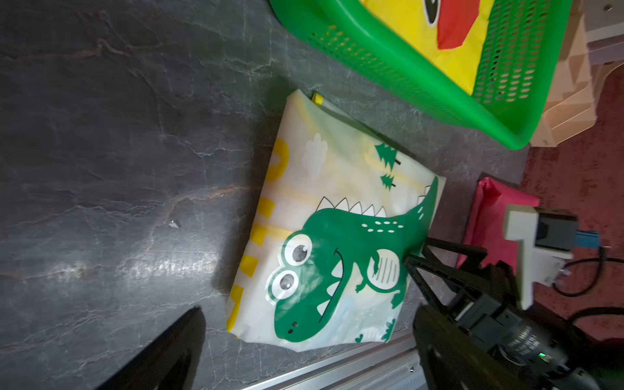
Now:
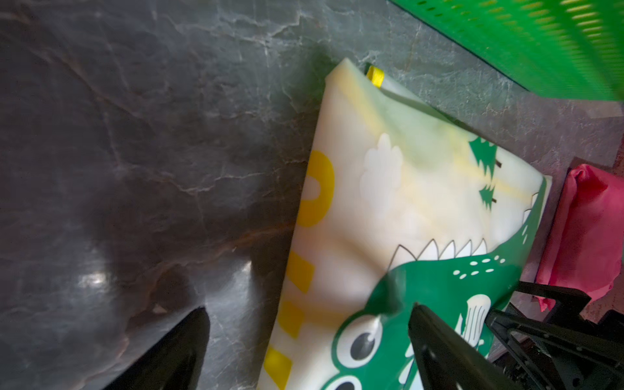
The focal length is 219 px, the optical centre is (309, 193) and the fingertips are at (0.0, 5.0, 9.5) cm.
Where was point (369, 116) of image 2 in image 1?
[310, 122]
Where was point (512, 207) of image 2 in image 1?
[408, 191]
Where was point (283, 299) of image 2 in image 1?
[254, 225]
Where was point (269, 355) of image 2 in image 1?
[243, 260]
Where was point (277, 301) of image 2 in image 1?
[249, 230]
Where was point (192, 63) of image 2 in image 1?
[207, 82]
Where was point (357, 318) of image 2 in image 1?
[297, 235]
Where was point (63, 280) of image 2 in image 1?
[124, 195]
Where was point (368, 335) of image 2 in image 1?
[303, 247]
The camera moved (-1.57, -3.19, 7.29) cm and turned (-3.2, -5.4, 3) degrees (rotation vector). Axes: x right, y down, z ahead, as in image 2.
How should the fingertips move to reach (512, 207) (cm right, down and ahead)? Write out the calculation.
In image 1: (408, 191)
Lens distortion: small
Without the rotation = (408, 191) rotated by (3.2, 5.4, -3) degrees = (434, 172)
Disparity in x = 434 - 512 = -78 px
Pixels from centre = 434 - 309 = 125 px
Depth = (focal length × move right - pixels from centre × move ahead) / disparity = (219 × (-1.57) - 125 × 7.29) / (-78) = (-343.83 - 911.25) / (-78) = -1255.08 / (-78) = 16.1 cm
Right of the camera = (x - centre x) × depth / focal length = (512 - 309) × 16.1 / 219 = 14.9 cm
Down from the camera = (y - centre y) × depth / focal length = (207 - 193) × 16.1 / 219 = 1.0 cm
From the fingertips = (right, down, depth) - fingertips = (14.9, 1.0, 16.1) - (0.0, 5.0, 9.5) = (14.9, -4.0, 6.6) cm
Between the fingers? no
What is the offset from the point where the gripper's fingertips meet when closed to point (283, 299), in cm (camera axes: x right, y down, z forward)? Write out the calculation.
In image 1: (254, 225)
Lens distortion: small
Without the rotation = (254, 225) rotated by (3.2, 5.4, -3) degrees = (277, 214)
Disparity in y = 214 - 299 = -85 px
Pixels from centre = 214 - 193 = 21 px
Depth = (focal length × move down - pixels from centre × move ahead) / disparity = (219 × (-3.19) - 21 × 7.29) / (-85) = (-698.61 - 153.09) / (-85) = -851.7 / (-85) = 10.0 cm
Right of the camera ≈ -1.2 cm
Down from the camera ≈ 4.6 cm
From the fingertips = (right, down, depth) - fingertips = (-1.2, 4.6, 10.0) - (0.0, 5.0, 9.5) = (-1.2, -0.4, 0.5) cm
Between the fingers? maybe
